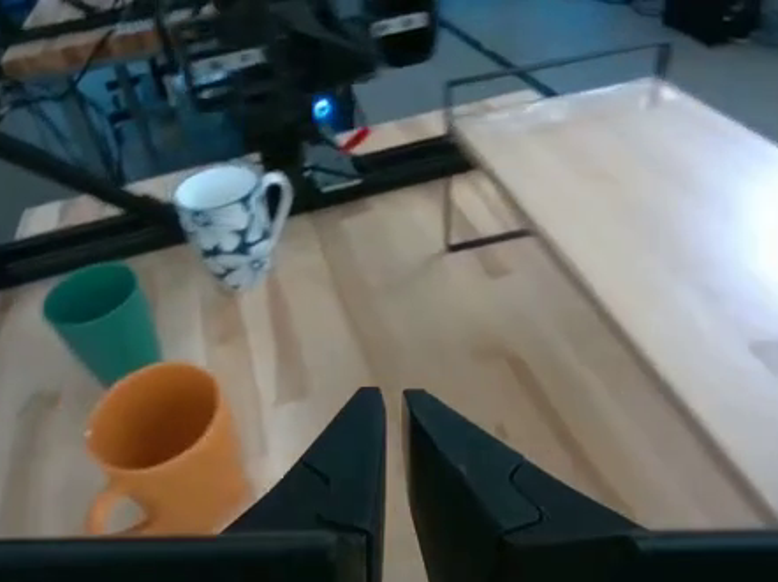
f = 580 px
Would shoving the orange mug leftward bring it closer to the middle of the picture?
No
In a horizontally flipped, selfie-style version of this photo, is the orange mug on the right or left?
Right
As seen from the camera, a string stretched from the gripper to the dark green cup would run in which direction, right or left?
Left
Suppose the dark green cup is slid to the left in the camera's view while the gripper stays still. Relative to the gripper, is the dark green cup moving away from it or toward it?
Away from it
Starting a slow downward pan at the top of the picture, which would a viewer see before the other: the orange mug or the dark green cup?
The dark green cup
